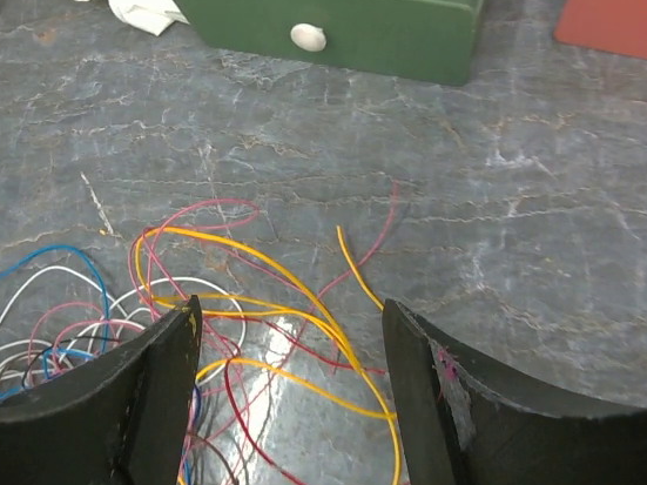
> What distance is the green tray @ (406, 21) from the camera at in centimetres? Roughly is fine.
24
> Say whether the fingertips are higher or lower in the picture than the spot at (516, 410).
higher
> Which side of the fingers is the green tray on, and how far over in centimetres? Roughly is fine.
right: 6
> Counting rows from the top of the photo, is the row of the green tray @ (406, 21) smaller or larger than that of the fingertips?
smaller
